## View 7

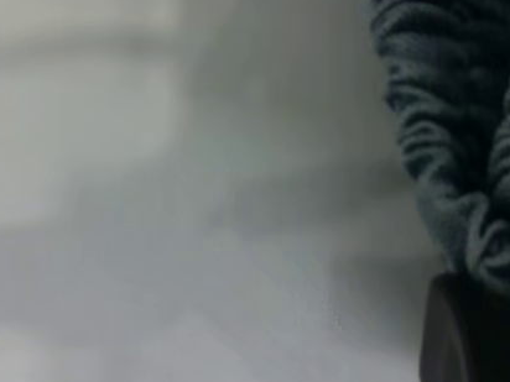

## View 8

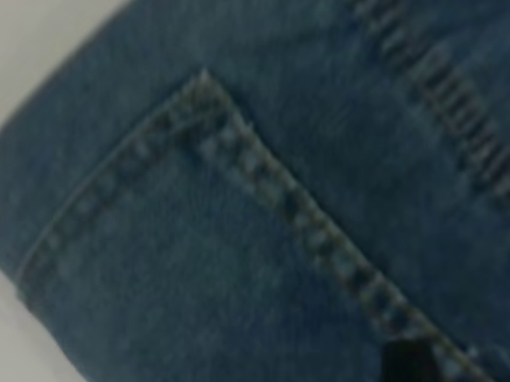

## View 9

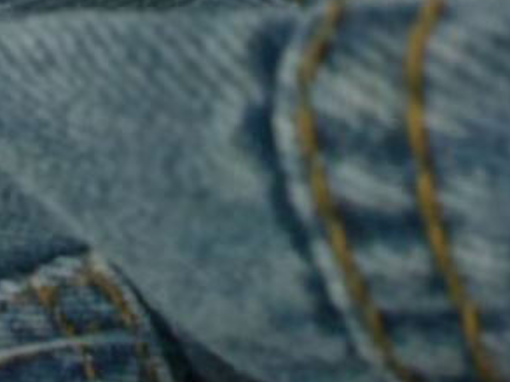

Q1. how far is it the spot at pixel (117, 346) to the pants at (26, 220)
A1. 0.015 meters

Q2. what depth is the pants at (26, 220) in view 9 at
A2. 0.103 meters

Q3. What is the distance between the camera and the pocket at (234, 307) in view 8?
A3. 0.243 meters

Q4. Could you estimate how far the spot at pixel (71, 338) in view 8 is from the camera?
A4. 0.258 meters

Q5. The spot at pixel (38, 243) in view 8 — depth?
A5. 0.262 meters

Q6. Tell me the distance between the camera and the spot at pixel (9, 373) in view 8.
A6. 0.269 meters

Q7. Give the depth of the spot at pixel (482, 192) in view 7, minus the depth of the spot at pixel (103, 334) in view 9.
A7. 0.024 meters

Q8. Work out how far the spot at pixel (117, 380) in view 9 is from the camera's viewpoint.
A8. 0.098 meters

